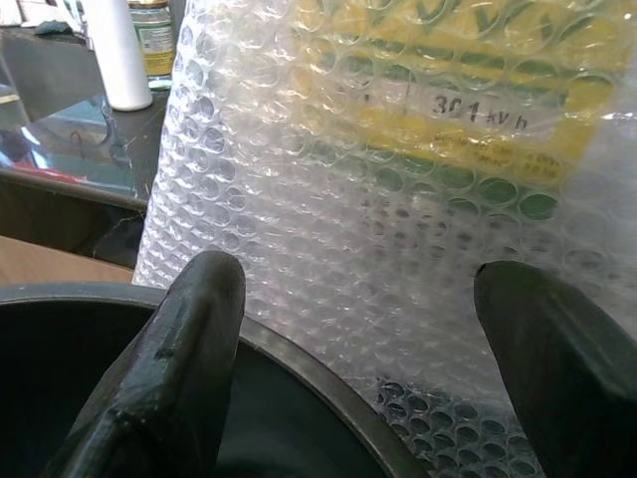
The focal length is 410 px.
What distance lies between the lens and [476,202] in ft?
0.370

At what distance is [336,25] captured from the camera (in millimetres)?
102

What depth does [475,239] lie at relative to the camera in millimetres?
119

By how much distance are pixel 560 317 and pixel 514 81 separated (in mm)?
56

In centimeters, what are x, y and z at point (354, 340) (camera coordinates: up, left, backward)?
(-4.0, -1.2, -15.8)

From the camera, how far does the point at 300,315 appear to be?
16.2 cm

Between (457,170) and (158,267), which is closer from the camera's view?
(457,170)

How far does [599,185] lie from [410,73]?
5.5cm

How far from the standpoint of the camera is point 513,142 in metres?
0.101

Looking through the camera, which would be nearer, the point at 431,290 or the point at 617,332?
the point at 617,332

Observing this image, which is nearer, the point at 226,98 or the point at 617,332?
the point at 617,332

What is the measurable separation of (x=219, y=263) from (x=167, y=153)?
0.089m

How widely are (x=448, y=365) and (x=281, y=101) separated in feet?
0.355

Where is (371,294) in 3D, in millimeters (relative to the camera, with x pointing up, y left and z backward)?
(-21, -18, -146)

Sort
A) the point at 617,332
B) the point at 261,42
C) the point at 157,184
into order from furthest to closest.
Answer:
the point at 157,184, the point at 261,42, the point at 617,332

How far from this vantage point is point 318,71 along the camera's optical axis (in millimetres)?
111

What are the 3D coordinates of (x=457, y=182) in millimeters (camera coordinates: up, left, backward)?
(15, -37, -112)

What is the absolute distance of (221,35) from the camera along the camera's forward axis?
12.2 cm

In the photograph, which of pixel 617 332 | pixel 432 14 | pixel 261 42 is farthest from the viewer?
pixel 261 42

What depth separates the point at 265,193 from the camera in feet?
0.462

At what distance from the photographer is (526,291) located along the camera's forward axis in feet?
0.262

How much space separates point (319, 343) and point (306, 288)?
0.025 m

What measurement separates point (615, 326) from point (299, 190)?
93 mm
